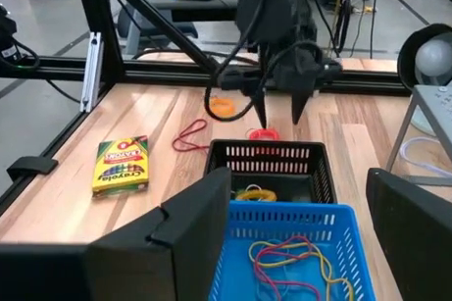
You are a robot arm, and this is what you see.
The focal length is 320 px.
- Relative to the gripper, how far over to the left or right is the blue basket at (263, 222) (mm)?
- My estimate is 17 mm left.
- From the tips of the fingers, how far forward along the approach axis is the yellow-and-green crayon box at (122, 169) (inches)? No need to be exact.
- Looks like 12 in.
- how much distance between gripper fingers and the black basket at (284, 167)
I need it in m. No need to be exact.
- Approximately 0.35 m.
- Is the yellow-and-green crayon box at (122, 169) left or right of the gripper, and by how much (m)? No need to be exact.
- 0.22 m left, approximately.
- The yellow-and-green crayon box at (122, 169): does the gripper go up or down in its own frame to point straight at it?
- It's down.
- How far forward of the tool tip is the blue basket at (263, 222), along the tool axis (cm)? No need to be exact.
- The blue basket at (263, 222): 20 cm.
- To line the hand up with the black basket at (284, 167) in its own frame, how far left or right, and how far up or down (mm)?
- Shift 12 mm right and 159 mm down.
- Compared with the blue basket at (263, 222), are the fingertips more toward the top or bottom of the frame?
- The fingertips are nearer the top of the frame than the blue basket at (263, 222).
